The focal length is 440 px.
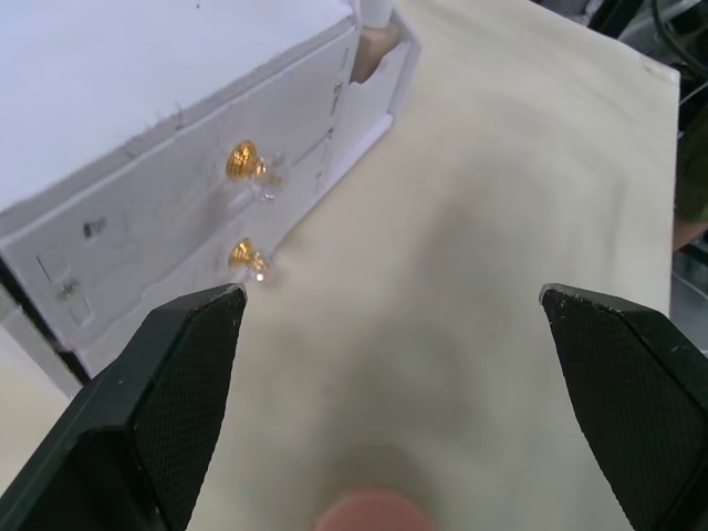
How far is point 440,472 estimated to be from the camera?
0.186 m

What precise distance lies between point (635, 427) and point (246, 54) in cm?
14.0

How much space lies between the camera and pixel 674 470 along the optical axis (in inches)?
2.42

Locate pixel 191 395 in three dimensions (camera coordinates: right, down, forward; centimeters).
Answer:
(-2.6, 2.2, 7.1)

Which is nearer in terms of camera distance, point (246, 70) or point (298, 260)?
point (246, 70)

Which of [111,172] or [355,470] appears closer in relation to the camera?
[111,172]

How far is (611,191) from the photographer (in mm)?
352

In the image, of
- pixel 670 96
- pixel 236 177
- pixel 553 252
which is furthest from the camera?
pixel 670 96

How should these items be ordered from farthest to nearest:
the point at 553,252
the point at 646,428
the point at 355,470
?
the point at 553,252, the point at 355,470, the point at 646,428

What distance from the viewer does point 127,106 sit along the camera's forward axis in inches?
4.42

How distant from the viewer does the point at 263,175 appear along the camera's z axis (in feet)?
0.550

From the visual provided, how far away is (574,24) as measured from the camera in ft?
1.883

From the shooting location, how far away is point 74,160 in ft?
0.320

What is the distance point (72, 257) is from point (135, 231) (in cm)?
1.9

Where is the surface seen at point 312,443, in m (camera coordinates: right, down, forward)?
(-0.017, 0.077, 0.184)

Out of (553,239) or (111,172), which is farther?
(553,239)

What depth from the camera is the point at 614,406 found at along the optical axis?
2.92 inches

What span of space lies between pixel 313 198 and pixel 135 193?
0.456 ft

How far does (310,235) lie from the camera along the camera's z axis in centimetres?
25.2

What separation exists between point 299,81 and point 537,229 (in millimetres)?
210

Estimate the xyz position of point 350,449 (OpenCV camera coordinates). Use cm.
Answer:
(-0.1, 8.1, 18.5)

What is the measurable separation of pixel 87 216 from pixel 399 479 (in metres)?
0.154

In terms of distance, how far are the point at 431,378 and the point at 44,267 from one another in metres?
0.166
